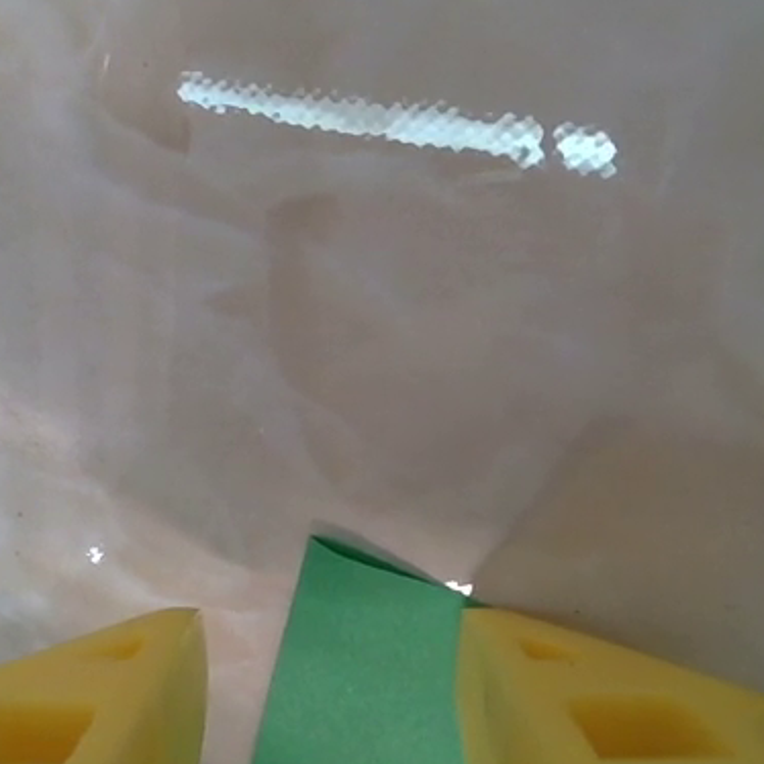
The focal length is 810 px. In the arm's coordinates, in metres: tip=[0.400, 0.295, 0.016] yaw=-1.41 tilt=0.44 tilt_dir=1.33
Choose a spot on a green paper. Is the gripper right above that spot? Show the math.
Green paper: pixel (358, 742)
Where the gripper would land: (350, 622)
Offset right in the image ≈ 0.000 m
Offset up in the image ≈ -0.018 m
Image right, in the arm's axes = (cos(yaw), sin(yaw)) = (cos(-1.41), sin(-1.41)) = (0.160, -0.987)
Image up, in the arm's axes = (-sin(yaw), cos(yaw)) = (0.987, 0.160)
Move = offset right × image right + offset up × image up = 0.000 × (0.160, -0.987) + (-0.018) × (0.987, 0.160) = (-0.018, -0.003) m
Goal = tip + move = (0.400, 0.295) + (-0.018, -0.003) = (0.382, 0.292) m
Length of the move = √((-0.018)² + (-0.003)²) = 0.018 m
Lined up (within 0.02 m)? 0.018 < 0.02, so yes
